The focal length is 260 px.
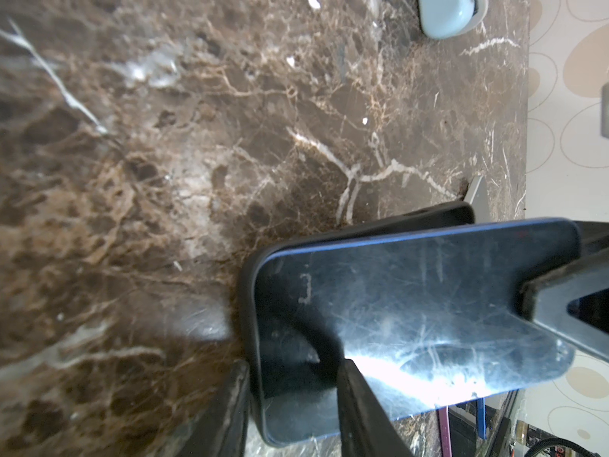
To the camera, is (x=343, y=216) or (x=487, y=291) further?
(x=343, y=216)

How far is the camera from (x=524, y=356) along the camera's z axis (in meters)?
0.118

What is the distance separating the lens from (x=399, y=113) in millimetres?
169

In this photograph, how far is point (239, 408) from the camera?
0.245ft

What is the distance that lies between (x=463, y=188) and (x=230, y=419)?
0.276 meters

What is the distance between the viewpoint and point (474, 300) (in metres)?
0.108

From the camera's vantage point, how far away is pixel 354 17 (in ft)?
0.440

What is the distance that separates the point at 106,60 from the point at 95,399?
3.34 inches

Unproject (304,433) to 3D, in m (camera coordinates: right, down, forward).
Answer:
(0.000, 0.073, 0.097)

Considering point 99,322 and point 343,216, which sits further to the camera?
point 343,216

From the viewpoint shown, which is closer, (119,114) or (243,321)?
(119,114)

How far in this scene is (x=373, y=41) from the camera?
14.6 cm

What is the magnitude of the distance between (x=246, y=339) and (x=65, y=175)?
0.069 metres

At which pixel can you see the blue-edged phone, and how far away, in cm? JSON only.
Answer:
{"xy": [425, 309], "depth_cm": 10.4}

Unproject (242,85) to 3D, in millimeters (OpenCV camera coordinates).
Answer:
(-23, -48, 92)

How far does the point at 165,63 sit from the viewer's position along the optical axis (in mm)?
75

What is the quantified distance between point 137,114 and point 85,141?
0.015 m

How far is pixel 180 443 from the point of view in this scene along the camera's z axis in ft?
0.271
